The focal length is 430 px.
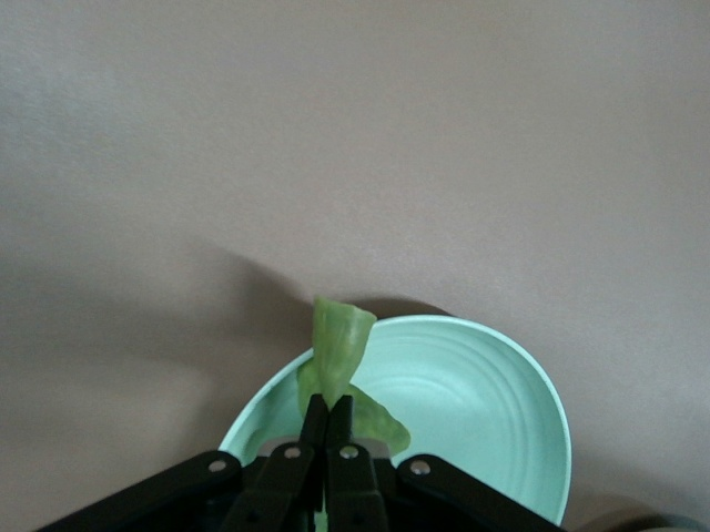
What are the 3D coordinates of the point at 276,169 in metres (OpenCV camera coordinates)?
(-0.037, -0.046, 0.193)

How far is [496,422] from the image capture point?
23.9 centimetres

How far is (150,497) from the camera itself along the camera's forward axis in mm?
97

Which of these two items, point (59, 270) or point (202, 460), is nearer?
point (202, 460)

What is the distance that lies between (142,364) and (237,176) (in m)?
0.092

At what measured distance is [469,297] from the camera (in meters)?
0.231

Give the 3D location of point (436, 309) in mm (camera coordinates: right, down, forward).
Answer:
(41, 21, 226)

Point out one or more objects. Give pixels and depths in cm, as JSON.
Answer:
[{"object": "lettuce", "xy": [338, 359], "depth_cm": 15.4}]

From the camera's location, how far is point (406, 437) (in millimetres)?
192

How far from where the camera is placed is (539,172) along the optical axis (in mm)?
233

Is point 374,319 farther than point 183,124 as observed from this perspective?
No

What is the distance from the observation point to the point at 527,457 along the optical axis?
0.239 m

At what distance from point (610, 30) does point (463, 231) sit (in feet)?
0.460

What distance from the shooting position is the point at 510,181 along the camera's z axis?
229mm

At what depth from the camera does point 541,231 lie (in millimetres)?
239

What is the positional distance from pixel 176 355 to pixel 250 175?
0.283 ft

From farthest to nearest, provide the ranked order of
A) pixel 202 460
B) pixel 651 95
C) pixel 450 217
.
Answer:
pixel 651 95
pixel 450 217
pixel 202 460

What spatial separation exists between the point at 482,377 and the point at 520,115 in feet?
0.460
